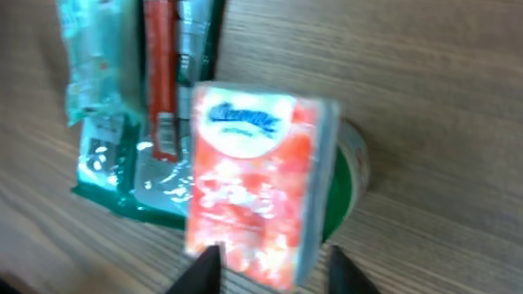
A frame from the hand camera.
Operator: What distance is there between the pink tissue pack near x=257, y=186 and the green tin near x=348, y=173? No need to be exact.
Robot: 5 cm
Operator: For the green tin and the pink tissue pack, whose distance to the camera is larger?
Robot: the green tin
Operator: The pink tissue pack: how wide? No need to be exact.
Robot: 5 cm
